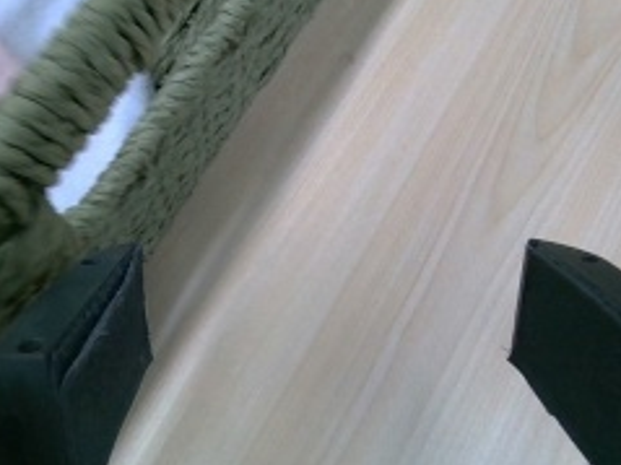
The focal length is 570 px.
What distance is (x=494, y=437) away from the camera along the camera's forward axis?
0.197 m

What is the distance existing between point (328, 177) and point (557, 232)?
9.1 centimetres

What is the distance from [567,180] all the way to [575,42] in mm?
61

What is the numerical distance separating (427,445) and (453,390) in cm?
2.1

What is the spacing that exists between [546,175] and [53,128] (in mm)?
196

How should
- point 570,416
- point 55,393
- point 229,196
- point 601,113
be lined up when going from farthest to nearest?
point 601,113 > point 229,196 > point 570,416 > point 55,393

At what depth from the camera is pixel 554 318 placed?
91 mm

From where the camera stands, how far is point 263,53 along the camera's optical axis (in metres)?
0.172

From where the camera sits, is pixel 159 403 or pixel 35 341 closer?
pixel 35 341

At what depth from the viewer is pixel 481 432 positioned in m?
0.196

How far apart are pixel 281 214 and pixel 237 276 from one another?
0.027m

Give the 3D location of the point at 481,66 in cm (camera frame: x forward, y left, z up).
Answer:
(22.8, -6.7, 6.6)

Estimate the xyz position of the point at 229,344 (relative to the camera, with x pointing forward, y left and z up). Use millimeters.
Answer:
(184, 27, -37)

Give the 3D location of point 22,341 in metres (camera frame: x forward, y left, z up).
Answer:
(0.065, 0.034, -0.013)

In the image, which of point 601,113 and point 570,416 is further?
point 601,113

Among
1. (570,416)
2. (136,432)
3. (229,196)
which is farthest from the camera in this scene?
(229,196)

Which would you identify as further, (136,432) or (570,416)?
(136,432)

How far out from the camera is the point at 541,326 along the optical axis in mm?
95

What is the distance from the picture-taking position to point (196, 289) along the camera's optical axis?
0.609ft

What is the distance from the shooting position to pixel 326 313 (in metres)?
0.194

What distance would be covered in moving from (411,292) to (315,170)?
0.055m

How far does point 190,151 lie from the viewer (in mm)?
157

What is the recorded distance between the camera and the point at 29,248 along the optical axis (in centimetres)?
7.5
